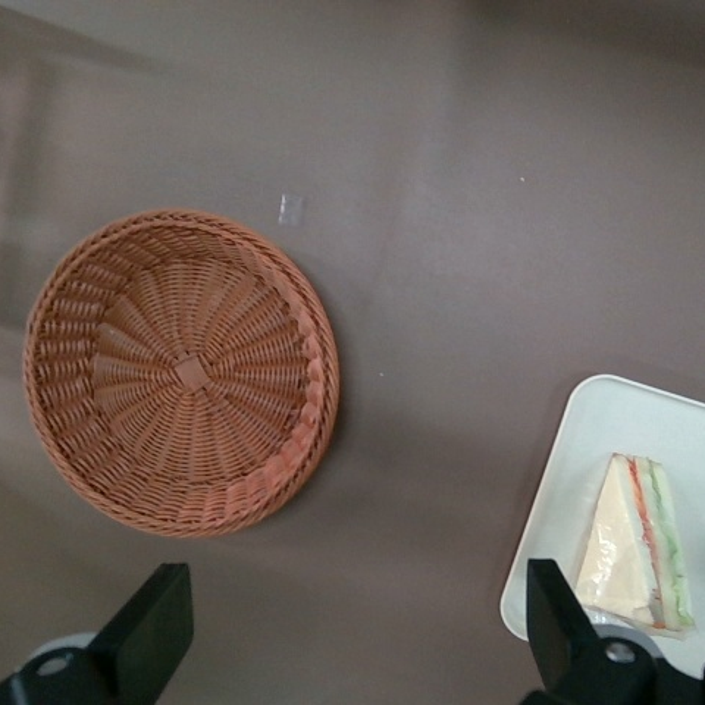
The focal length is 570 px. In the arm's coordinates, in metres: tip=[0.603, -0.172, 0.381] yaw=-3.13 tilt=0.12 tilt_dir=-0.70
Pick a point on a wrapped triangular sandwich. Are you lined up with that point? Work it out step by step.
Wrapped triangular sandwich: at (639, 547)
Spot straight below the gripper: (420, 381)
Gap right in the picture: about 0.183 m
Gap up in the picture: about -0.128 m
Picture right, in the arm's axes = (cos(yaw), sin(yaw)) = (cos(-3.13), sin(-3.13)) = (-1.000, -0.012)
Picture up, in the arm's axes = (-sin(yaw), cos(yaw)) = (0.012, -1.000)
Move = gap right * picture right + gap up * picture up = 0.183 * (-1.000, -0.012) + (-0.128) * (0.012, -1.000) = (-0.185, 0.126) m
New position = tip + move = (0.603, -0.172) + (-0.185, 0.126) = (0.418, -0.046) m
Length of the move = sqrt((-0.185)^2 + 0.126^2) = 0.224 m
Lined up (within 0.02 m)? 0.224 >= 0.02, so no
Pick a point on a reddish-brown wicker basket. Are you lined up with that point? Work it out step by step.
Reddish-brown wicker basket: at (182, 369)
Spot straight below the gripper: (420, 381)
Gap right in the picture: about -0.231 m
Gap up in the picture: about 0.014 m
Picture right, in the arm's axes = (cos(yaw), sin(yaw)) = (cos(-3.13), sin(-3.13)) = (-1.000, -0.012)
Picture up, in the arm's axes = (-sin(yaw), cos(yaw)) = (0.012, -1.000)
Move = gap right * picture right + gap up * picture up = -0.231 * (-1.000, -0.012) + 0.014 * (0.012, -1.000) = (0.231, -0.011) m
New position = tip + move = (0.603, -0.172) + (0.231, -0.011) = (0.834, -0.183) m
Length of the move = sqrt(0.231^2 + (-0.011)^2) = 0.231 m
Lined up (within 0.02 m)? 0.231 >= 0.02, so no
